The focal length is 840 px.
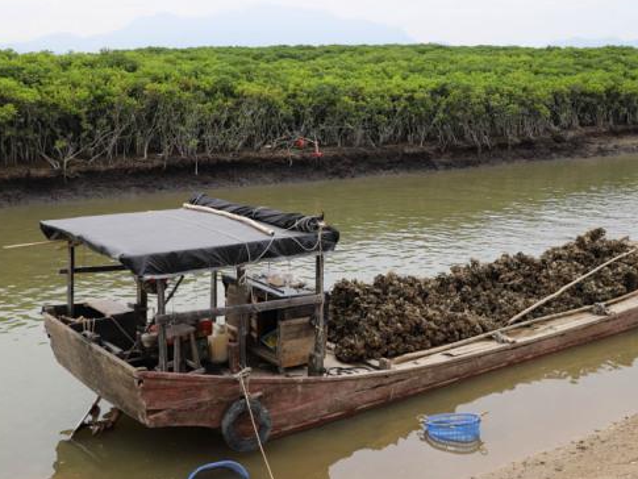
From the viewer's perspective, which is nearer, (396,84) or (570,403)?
(570,403)

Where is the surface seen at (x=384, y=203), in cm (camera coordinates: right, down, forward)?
(208, -115, 2639)

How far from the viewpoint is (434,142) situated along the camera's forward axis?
35.1m

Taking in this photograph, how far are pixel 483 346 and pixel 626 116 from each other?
34962 millimetres

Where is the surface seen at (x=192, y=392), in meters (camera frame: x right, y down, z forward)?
(-1.31, 1.59, 8.73)

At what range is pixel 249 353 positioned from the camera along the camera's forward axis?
33.9 feet

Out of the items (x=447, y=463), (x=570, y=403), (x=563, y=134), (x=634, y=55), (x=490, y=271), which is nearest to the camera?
(x=447, y=463)

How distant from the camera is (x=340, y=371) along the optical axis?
33.9 feet

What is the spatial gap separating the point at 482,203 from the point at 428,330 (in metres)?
15.6

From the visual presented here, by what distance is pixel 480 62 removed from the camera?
46.1 metres

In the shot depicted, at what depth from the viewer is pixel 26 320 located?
14.4 meters

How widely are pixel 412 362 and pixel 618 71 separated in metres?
40.2

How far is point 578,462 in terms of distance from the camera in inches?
353

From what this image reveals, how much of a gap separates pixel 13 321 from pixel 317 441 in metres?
6.90

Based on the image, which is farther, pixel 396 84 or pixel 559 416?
pixel 396 84

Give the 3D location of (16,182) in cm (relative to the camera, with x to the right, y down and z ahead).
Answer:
(-931, -177, 2601)

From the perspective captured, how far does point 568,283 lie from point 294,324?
5975 millimetres

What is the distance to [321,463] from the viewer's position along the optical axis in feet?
31.1

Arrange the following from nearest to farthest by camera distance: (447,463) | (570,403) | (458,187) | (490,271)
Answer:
(447,463)
(570,403)
(490,271)
(458,187)

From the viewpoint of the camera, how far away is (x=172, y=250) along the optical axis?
8.53m

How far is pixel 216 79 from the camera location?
30092 mm

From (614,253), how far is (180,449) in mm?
9116

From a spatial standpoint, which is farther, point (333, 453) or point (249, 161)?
point (249, 161)
